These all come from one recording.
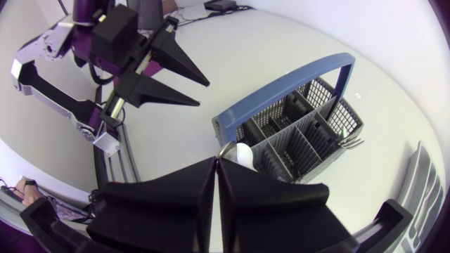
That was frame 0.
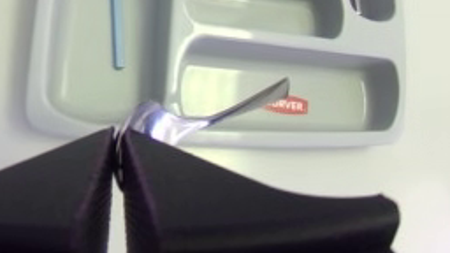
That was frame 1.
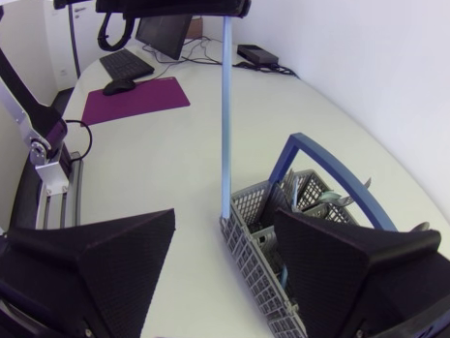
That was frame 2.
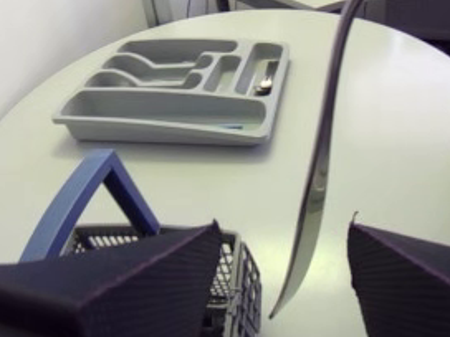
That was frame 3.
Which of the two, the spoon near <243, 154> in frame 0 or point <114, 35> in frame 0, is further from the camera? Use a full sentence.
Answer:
For the spoon near <243, 154> in frame 0 versus point <114, 35> in frame 0, the deeper object is the spoon near <243, 154> in frame 0.
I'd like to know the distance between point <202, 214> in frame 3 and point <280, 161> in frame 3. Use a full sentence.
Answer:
Taking depth into account, point <202, 214> in frame 3 and point <280, 161> in frame 3 are 5.0 in apart.
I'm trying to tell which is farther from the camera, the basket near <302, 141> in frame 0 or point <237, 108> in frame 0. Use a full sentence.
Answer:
Between the basket near <302, 141> in frame 0 and point <237, 108> in frame 0, the greater distance from the camera belongs to the basket near <302, 141> in frame 0.
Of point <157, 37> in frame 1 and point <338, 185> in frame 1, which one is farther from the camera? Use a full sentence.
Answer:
Of point <338, 185> in frame 1 and point <157, 37> in frame 1, the one sitting further away is point <338, 185> in frame 1.
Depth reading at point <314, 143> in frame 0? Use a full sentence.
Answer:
Measured from the camera, point <314, 143> in frame 0 is 9.9 in away.
